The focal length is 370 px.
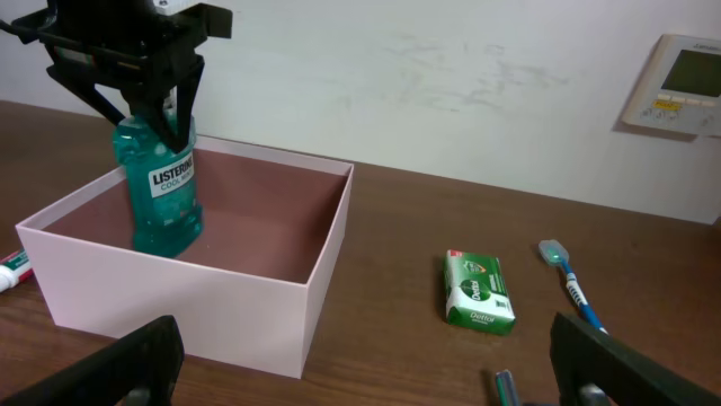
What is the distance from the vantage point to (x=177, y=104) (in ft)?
0.969

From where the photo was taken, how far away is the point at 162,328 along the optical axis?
0.285 feet

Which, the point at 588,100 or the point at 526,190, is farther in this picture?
the point at 526,190

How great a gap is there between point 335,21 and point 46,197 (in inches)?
16.87

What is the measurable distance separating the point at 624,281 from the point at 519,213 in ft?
0.515

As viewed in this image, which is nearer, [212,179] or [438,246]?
[212,179]

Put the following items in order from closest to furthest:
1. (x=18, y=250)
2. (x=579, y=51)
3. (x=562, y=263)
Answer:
(x=18, y=250)
(x=562, y=263)
(x=579, y=51)

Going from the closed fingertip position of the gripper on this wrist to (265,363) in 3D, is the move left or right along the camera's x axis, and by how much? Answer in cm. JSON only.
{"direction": "left", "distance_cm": 6.5}

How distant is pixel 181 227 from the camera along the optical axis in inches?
13.52

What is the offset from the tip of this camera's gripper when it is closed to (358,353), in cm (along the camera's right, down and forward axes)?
(0.1, 8.6, 19.6)

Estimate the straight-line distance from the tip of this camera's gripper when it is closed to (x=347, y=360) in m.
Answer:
0.209

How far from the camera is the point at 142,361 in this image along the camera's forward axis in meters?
0.079

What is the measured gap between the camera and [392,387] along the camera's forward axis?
0.269m

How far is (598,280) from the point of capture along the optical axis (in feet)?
1.399

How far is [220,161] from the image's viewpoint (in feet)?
1.310

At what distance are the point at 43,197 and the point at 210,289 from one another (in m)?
0.326

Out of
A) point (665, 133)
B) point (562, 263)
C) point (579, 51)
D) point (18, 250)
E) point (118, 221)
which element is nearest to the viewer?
point (118, 221)

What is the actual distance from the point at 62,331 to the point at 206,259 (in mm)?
121

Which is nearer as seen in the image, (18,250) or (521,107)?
(18,250)

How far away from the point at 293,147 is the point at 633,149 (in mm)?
550

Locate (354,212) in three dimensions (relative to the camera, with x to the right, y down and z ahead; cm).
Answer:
(-0.4, 1.4, 48.0)

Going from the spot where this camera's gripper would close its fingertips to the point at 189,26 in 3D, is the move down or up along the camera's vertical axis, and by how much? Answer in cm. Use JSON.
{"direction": "up", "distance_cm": 15.6}

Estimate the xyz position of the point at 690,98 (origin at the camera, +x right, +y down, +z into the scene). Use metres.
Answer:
(0.472, -0.146, 0.514)

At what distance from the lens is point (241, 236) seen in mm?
400

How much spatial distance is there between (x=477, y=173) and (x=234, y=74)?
1.409 feet

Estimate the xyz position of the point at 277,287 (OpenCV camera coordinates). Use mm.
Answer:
(-47, 51, 217)

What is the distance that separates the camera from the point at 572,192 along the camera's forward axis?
615 millimetres
